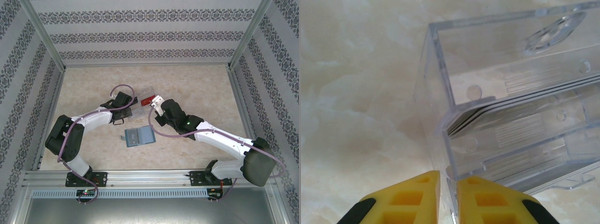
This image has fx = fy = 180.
<question>How far off is point column 461, row 180 from point column 373, row 18, in centimeters? Roughly is fine.</question>
<answer>13 centimetres</answer>
<question>Figure out whether point column 459, row 78 or point column 519, row 208 is nearer the camera.</question>
<answer>point column 519, row 208</answer>
<question>Which one is farther, camera-wise: point column 461, row 180 or point column 309, row 143?</question>
<answer>point column 309, row 143</answer>
